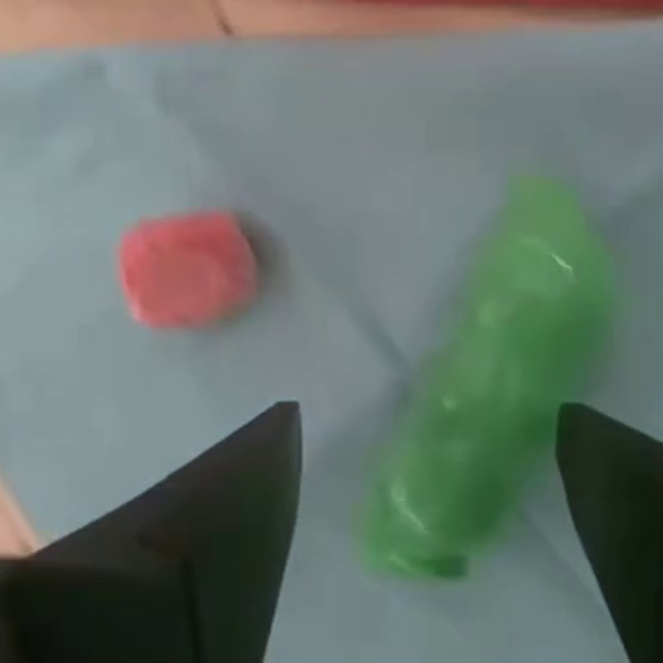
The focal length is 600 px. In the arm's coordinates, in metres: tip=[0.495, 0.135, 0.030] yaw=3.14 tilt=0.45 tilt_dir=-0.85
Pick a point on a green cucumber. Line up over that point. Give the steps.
Green cucumber: at (490, 433)
Where the gripper would land: (454, 420)
Gap right in the picture ~ 0.007 m
Gap up in the picture ~ -0.003 m
Picture right, in the arm's axes = (cos(yaw), sin(yaw)) = (cos(3.14), sin(3.14)) = (-1.000, 0.002)
Picture up, in the arm's axes = (-sin(yaw), cos(yaw)) = (-0.002, -1.000)
Move = gap right * picture right + gap up * picture up = 0.007 * (-1.000, 0.002) + (-0.003) * (-0.002, -1.000) = (-0.007, 0.003) m
Goal = tip + move = (0.495, 0.135) + (-0.007, 0.003) = (0.488, 0.138) m
Length of the move = sqrt((-0.007)**2 + 0.003**2) = 0.008 m
Already lined up (within 0.02 m)? 0.008 < 0.02, so yes
